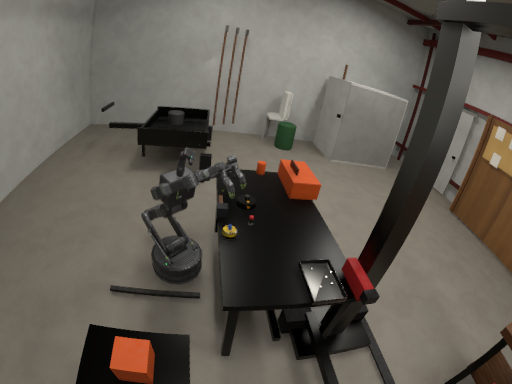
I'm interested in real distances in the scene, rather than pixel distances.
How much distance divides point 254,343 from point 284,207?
4.161 feet

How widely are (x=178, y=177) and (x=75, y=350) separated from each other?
5.751 ft

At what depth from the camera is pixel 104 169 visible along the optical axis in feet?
13.35

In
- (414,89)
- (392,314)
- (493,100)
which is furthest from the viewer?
(414,89)

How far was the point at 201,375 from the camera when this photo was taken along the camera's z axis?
5.374 feet

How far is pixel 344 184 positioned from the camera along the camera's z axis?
16.842 ft

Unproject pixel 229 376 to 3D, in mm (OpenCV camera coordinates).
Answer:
(-209, 1456, 1673)

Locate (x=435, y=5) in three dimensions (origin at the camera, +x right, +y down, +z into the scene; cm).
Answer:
(419.9, -436.3, 387.6)

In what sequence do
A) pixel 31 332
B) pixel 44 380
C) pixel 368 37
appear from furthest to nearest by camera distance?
pixel 368 37 > pixel 31 332 > pixel 44 380

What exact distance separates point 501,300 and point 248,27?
7.69m

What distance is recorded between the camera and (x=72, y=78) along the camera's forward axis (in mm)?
4519

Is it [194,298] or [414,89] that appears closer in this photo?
[194,298]

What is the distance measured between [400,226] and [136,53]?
21.788 ft

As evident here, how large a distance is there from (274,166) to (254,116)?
6.952ft

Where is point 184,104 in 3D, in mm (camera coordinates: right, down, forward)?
(-1855, -2271, 6275)

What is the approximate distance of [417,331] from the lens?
7.146 ft

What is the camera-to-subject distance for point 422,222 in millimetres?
4300

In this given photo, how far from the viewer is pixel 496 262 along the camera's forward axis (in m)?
3.41

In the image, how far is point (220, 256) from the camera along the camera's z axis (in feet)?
5.59

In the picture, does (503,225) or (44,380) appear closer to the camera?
(44,380)

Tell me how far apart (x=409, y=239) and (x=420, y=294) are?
126.1 cm

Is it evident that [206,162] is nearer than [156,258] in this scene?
No

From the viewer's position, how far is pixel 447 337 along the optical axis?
6.807 feet
